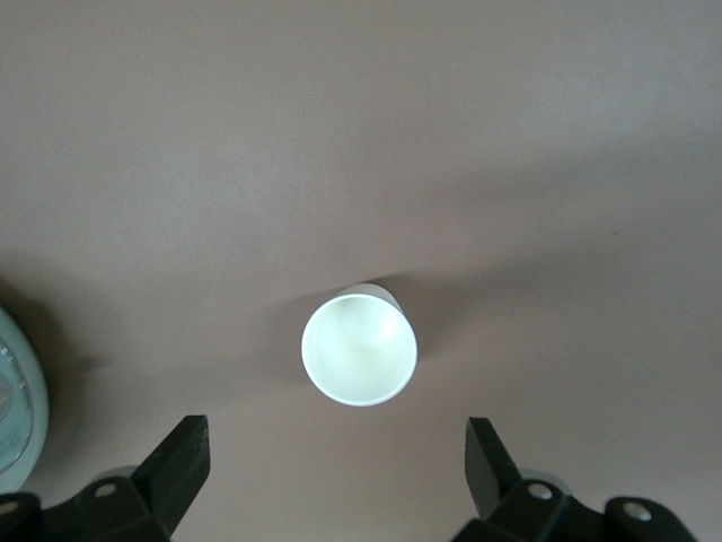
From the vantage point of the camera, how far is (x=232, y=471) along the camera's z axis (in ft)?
1.29

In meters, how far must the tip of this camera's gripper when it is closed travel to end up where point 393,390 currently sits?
0.13

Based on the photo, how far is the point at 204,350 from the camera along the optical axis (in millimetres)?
373

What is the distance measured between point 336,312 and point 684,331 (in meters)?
0.28

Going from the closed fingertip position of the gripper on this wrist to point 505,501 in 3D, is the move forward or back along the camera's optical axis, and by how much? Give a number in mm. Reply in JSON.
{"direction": "back", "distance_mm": 61}

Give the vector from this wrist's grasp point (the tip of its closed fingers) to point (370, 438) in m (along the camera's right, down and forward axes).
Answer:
(0.016, 0.080, 0.218)

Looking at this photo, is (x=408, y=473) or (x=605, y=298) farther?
(x=408, y=473)

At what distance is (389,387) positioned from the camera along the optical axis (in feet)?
0.97

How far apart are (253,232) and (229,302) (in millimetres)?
63

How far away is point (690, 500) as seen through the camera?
15.02 inches

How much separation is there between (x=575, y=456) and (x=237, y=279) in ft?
1.08

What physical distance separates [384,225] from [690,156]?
0.24 m

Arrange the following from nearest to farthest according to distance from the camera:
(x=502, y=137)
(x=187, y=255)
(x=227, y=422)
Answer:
(x=502, y=137) → (x=187, y=255) → (x=227, y=422)

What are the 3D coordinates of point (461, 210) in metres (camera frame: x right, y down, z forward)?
(0.077, -0.051, 0.344)

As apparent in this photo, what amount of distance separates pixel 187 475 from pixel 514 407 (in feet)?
1.00

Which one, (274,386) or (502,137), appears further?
(274,386)

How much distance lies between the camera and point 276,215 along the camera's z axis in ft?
1.15

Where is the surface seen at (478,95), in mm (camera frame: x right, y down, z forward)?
(86, -136, 328)

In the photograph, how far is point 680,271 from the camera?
347 mm

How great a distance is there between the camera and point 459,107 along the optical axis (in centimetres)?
33.0

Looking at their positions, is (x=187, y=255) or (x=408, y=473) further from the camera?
(x=408, y=473)

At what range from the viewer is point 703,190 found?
13.19 inches

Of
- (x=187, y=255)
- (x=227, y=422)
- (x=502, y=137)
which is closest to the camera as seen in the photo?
(x=502, y=137)

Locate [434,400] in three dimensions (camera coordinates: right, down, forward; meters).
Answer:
(0.060, 0.106, 0.374)

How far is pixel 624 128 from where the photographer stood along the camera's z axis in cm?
32.9

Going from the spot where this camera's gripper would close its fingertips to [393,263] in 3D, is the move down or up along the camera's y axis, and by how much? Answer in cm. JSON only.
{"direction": "up", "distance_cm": 7.2}

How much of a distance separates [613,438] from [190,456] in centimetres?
36.9
